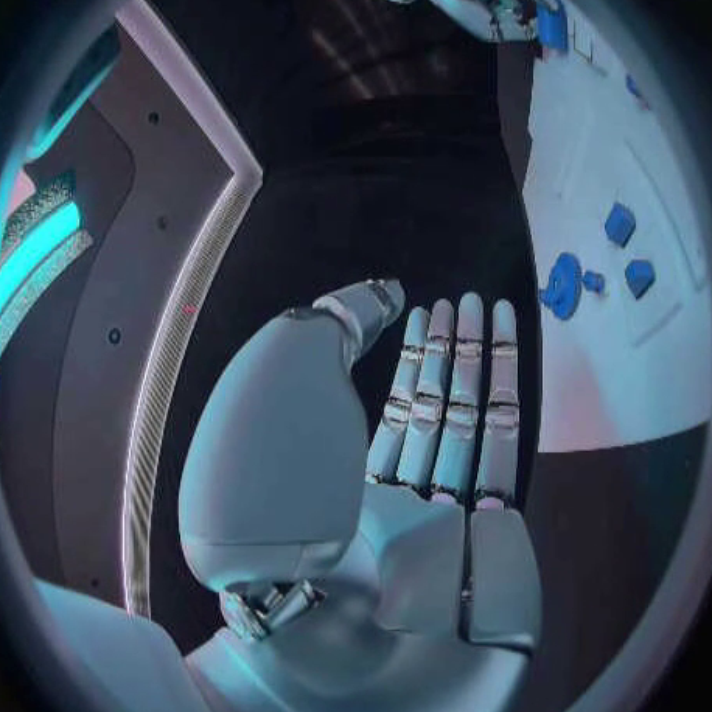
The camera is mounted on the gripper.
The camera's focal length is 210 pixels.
(1) Estimate the camera's range to the spot at column 460, row 244. In centimeters, please.
Solution: Roughly 68.7 cm
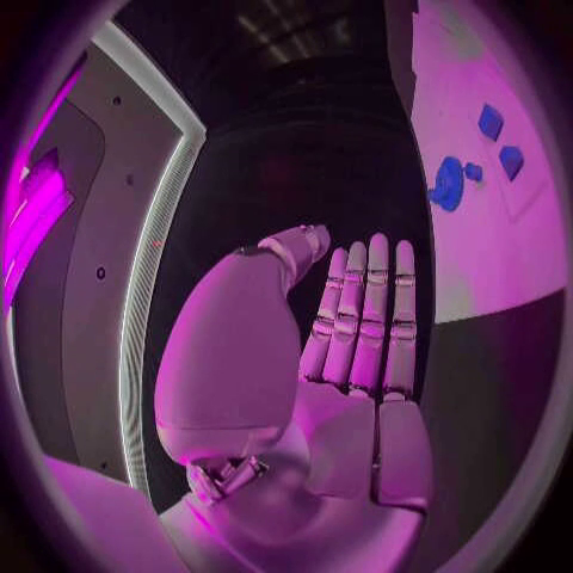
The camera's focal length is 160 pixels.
(2) Estimate the camera's range to the spot at column 258, row 180. In centimeters, please.
Solution: Roughly 83.8 cm
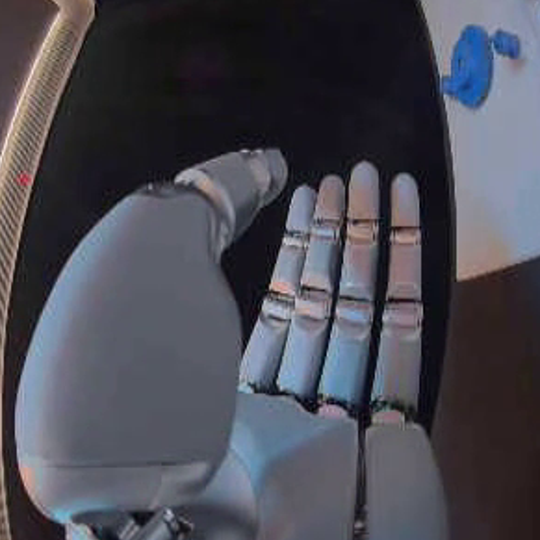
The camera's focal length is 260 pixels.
(3) Estimate the camera's range to the spot at column 73, row 154. In centimeters, please.
Solution: Roughly 82.9 cm
